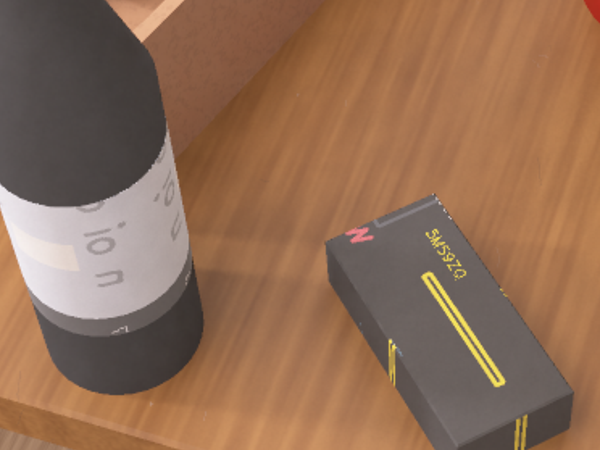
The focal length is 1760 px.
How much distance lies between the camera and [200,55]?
694 millimetres

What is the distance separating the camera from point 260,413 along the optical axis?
642 millimetres

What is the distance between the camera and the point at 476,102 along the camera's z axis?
0.723m

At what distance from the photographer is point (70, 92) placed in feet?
1.730

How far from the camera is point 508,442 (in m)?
0.614

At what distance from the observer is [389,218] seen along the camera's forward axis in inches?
25.85
